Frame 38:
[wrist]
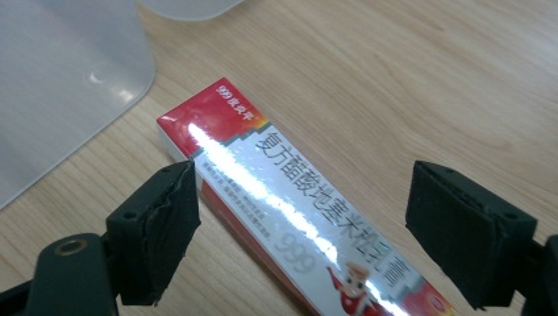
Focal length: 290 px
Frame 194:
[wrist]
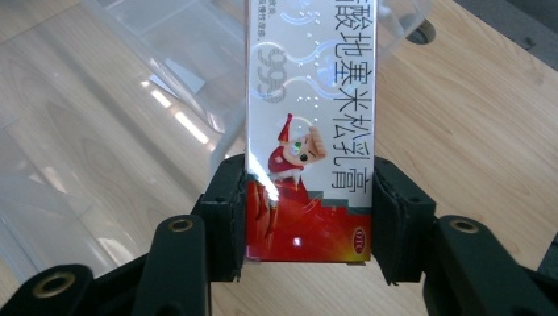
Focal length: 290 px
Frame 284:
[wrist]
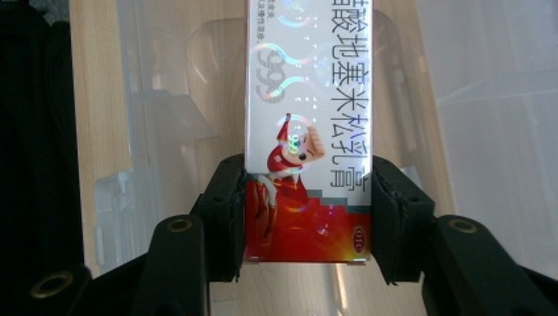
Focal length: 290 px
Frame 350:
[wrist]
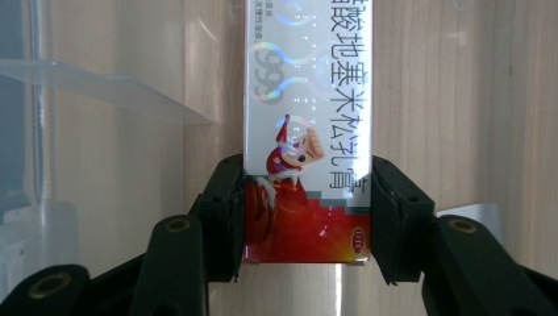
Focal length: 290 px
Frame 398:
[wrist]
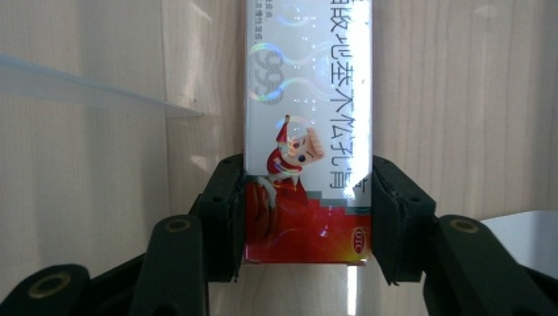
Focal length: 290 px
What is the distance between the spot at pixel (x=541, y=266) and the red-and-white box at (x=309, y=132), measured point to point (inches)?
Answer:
5.0 inches
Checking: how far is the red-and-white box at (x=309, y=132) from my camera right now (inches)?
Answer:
3.5 inches
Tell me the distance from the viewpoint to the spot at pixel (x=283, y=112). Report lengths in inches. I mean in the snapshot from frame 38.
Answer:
6.4 inches
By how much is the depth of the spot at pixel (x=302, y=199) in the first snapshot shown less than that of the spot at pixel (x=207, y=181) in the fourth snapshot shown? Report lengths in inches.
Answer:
1.4 inches
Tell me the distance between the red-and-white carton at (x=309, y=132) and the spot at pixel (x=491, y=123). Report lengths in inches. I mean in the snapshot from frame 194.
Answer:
13.2 inches
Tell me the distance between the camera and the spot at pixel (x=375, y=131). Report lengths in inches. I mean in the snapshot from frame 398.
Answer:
4.9 inches
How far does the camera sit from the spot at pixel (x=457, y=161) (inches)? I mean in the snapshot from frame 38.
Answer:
6.4 inches
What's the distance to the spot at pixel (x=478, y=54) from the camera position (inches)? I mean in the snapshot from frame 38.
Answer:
7.8 inches
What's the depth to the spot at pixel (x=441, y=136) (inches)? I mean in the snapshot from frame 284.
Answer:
9.2 inches
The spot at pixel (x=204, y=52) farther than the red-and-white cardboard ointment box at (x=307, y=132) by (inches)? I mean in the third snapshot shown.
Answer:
5.3 inches
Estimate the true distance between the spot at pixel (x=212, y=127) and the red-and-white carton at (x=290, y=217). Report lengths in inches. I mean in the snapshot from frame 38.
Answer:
2.1 inches
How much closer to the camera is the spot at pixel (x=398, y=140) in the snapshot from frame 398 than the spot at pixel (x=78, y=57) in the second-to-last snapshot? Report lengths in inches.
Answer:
1.0 inches
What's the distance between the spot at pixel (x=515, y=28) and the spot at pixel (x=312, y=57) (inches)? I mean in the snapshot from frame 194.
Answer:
69.4 inches
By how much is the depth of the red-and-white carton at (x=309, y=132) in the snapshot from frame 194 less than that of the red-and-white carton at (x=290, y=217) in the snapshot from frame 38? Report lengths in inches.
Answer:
1.1 inches
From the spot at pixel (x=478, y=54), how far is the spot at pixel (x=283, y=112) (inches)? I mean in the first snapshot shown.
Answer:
5.9 inches
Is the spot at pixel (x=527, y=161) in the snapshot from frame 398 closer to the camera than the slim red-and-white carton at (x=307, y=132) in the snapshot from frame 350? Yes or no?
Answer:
no
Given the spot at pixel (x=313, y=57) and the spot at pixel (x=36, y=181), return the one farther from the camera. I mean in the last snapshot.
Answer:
the spot at pixel (x=36, y=181)
